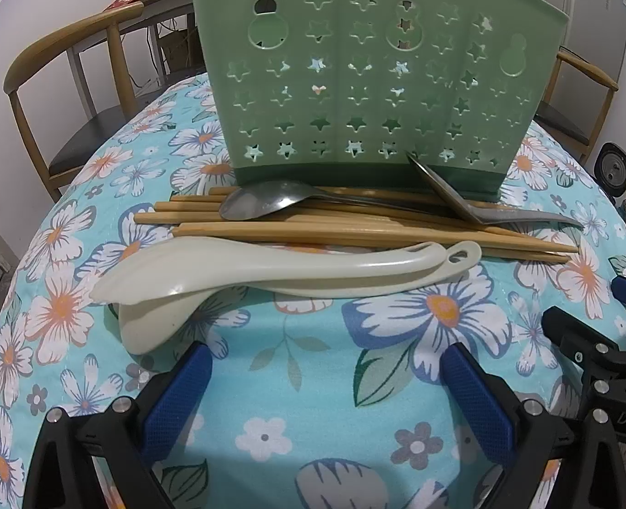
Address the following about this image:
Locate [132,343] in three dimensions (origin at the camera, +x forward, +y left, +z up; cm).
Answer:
(9.1, 7.3, -3.4)

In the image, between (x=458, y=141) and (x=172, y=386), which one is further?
(x=458, y=141)

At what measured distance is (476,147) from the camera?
0.443 feet

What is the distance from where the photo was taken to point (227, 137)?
0.14 m

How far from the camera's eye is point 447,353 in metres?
0.09

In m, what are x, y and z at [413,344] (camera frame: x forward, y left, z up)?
(0.099, -0.039, -0.034)

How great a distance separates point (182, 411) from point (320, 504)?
0.180 feet

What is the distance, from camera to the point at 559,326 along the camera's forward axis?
9.5 cm

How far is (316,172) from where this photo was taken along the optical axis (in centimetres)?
15.6

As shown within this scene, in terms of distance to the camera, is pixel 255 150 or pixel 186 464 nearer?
pixel 186 464

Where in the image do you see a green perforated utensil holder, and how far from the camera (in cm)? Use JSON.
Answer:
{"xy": [370, 76], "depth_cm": 10.9}

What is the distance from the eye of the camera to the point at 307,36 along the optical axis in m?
0.09

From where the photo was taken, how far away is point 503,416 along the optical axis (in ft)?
0.18

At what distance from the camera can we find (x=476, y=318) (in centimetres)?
10.6

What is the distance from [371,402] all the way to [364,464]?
23mm

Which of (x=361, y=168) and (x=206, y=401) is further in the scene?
(x=361, y=168)

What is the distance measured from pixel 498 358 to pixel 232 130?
168 mm

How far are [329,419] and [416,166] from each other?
119mm
